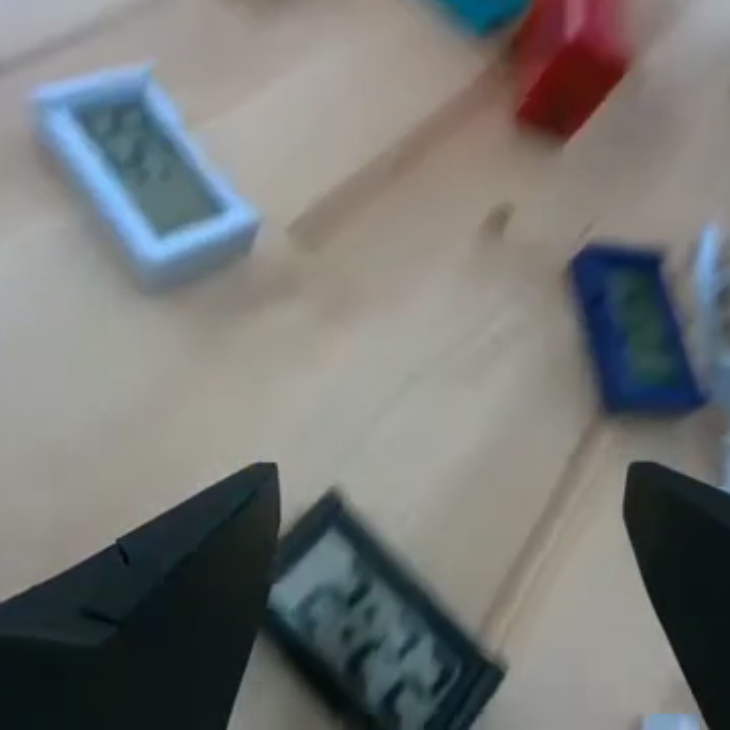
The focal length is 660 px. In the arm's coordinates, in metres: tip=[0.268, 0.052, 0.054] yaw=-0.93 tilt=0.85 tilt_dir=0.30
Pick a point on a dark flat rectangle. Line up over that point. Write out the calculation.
Dark flat rectangle: pixel (376, 629)
Going straight down, the gripper lands at: (352, 549)
Error right in the picture ≈ 0.006 m
Error up in the picture ≈ -0.018 m
Picture right, in the arm's axes = (cos(yaw), sin(yaw)) = (cos(-0.93), sin(-0.93)) = (0.598, -0.802)
Picture up, in the arm's axes = (-sin(yaw), cos(yaw)) = (0.802, 0.598)
Move = error right × picture right + error up × picture up = 0.006 × (0.598, -0.802) + (-0.018) × (0.802, 0.598) = (-0.011, -0.016) m
New position = tip + move = (0.268, 0.052) + (-0.011, -0.016) = (0.257, 0.036) m
Distance to move = √((-0.011)² + (-0.016)²) = 0.019 m
Lined up already (within 0.02 m)? 0.019 < 0.02, so yes
